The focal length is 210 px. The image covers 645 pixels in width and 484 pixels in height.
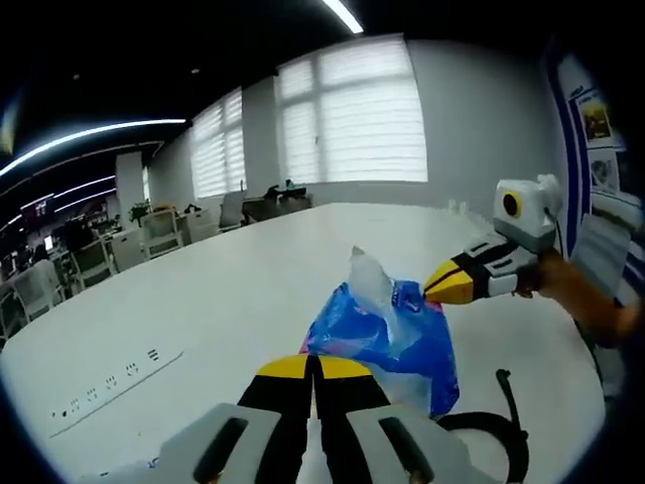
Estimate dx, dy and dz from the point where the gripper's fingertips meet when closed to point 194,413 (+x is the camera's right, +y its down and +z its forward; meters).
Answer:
(-0.119, 0.104, 0.014)

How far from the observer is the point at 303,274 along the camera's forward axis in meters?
0.44

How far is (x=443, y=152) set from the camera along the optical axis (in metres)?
1.51

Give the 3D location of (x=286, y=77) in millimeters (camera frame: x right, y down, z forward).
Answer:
(-412, -2295, 2017)

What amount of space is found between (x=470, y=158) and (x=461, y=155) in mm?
90

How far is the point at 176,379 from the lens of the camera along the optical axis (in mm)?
176

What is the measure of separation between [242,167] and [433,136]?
8.347 feet

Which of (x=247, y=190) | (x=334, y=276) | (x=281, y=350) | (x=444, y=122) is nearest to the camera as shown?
(x=281, y=350)

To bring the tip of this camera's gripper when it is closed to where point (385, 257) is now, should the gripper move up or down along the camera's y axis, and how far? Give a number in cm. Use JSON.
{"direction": "up", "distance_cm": 4.5}

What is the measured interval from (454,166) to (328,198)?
1.36 m

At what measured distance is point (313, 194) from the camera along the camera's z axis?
236.3cm

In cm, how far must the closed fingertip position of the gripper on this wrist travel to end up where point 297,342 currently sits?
13.9

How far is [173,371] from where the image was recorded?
18.7cm

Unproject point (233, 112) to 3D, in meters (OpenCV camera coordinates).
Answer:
(-1.340, -2.243, 2.607)

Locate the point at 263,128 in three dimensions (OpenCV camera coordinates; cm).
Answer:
(-73.6, -169.1, 242.4)

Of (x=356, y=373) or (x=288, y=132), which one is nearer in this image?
(x=356, y=373)

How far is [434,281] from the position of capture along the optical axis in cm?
19.1

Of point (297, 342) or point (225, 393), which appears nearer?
point (225, 393)

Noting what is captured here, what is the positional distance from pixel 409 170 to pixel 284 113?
1666mm

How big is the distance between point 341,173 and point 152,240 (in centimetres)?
232.9

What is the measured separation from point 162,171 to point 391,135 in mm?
5404

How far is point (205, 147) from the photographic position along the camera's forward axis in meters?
3.16

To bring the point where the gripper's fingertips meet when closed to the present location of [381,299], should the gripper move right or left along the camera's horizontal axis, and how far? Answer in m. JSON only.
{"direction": "right", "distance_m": 0.047}

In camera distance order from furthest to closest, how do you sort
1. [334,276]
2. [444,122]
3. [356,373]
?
[444,122]
[334,276]
[356,373]

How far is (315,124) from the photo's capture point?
208.8 centimetres

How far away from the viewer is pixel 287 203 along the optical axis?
6.802 feet

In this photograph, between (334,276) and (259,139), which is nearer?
(334,276)
